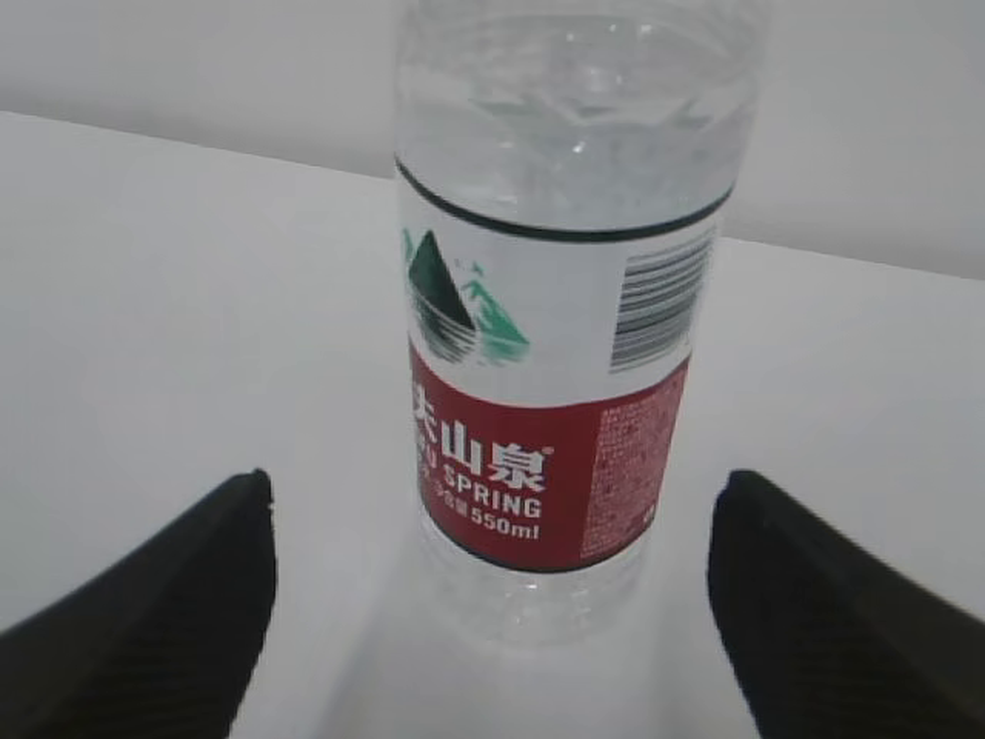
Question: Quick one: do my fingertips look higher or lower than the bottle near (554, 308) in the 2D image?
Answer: lower

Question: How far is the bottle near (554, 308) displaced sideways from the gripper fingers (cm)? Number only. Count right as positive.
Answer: +1.2

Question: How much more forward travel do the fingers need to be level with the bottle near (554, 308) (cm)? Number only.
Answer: 2.0

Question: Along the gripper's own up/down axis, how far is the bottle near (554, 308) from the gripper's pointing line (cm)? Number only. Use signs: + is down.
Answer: -2.5

